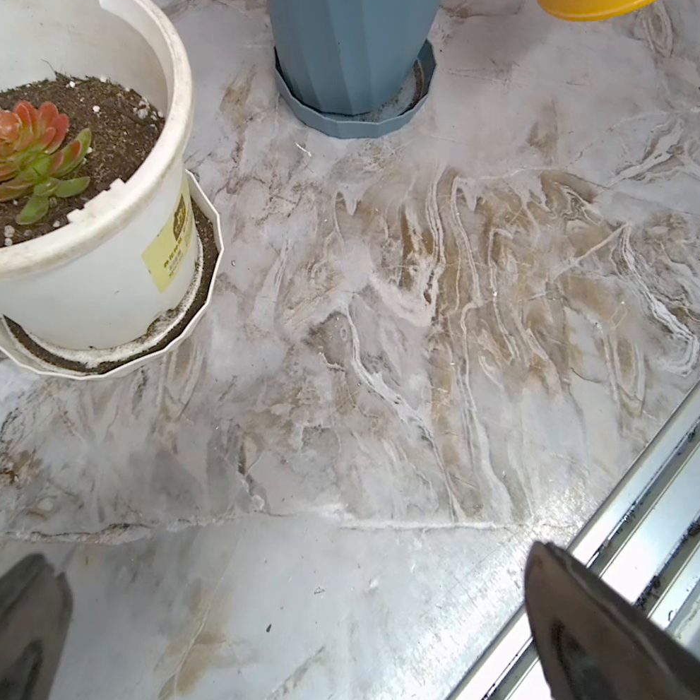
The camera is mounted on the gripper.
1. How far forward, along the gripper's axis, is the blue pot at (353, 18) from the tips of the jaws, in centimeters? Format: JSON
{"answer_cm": 27.5}
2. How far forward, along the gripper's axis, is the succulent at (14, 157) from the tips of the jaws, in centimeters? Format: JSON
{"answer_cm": 17.5}
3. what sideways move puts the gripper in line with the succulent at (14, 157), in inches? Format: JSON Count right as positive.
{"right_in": -5.4}
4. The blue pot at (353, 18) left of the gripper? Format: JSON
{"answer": false}
